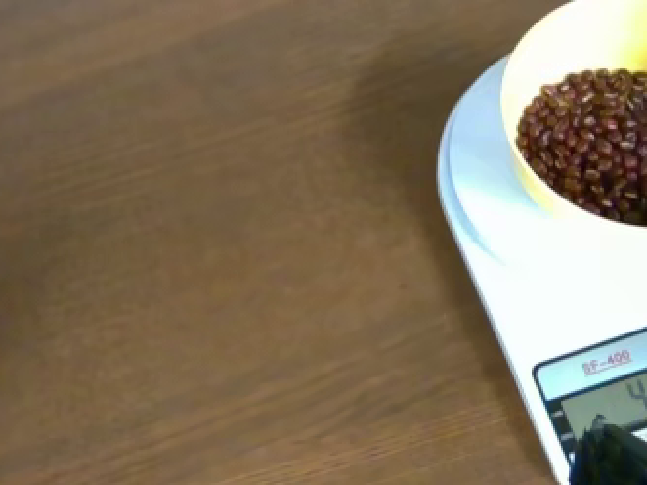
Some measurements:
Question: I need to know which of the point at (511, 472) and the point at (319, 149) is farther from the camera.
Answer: The point at (319, 149).

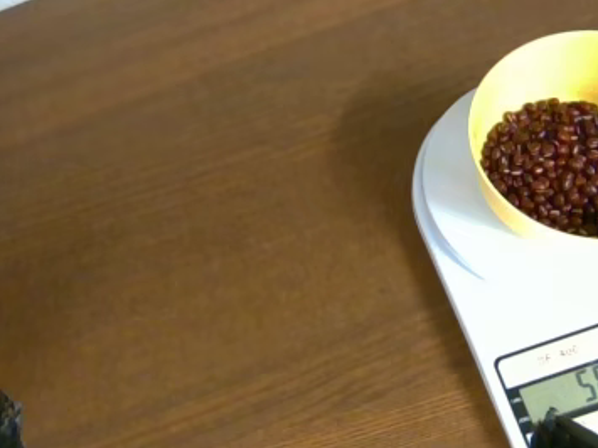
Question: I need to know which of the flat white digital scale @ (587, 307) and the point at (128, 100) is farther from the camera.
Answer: The point at (128, 100).

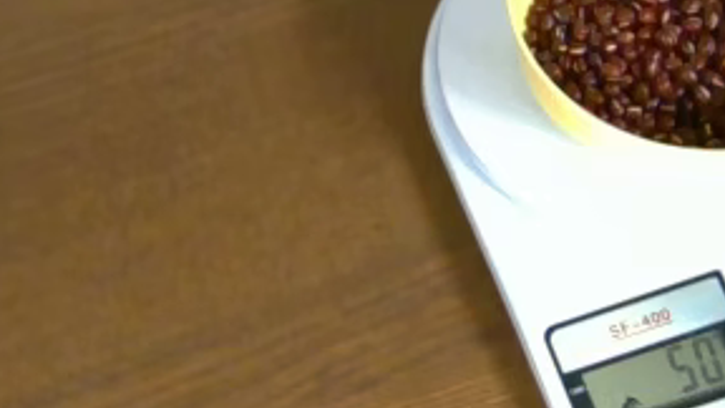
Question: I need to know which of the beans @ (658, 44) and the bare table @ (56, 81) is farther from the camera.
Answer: The bare table.

